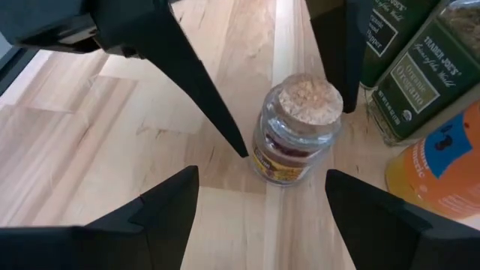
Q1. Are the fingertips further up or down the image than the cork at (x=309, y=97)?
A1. down

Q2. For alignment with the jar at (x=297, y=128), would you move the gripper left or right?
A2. right

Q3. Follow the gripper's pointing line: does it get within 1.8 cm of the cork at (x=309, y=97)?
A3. no

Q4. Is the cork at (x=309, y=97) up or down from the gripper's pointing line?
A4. up

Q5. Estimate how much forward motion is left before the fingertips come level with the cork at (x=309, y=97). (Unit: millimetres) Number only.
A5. 13

